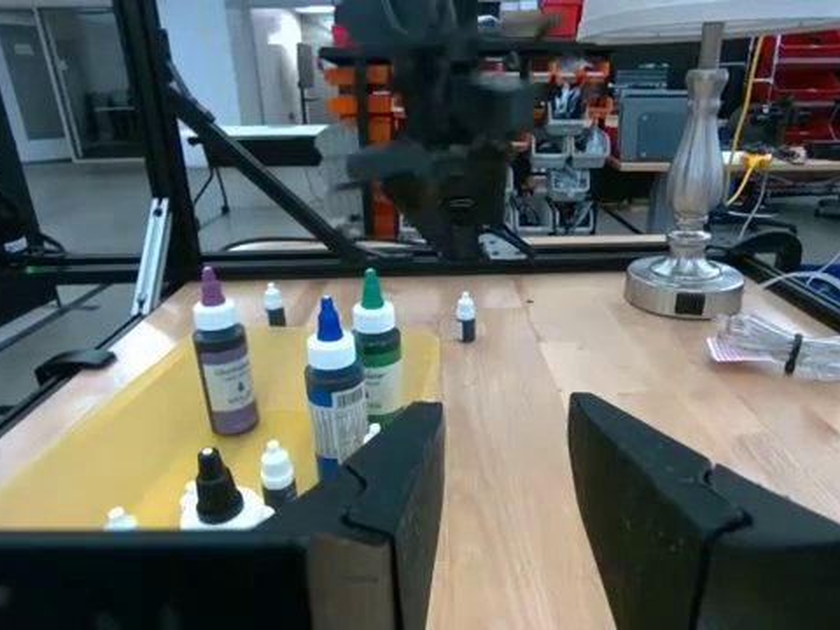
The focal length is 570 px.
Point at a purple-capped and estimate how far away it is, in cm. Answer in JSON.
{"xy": [224, 366], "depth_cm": 38.0}
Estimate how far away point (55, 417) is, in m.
0.434
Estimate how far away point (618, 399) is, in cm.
44.5
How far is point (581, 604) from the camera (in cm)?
27.1
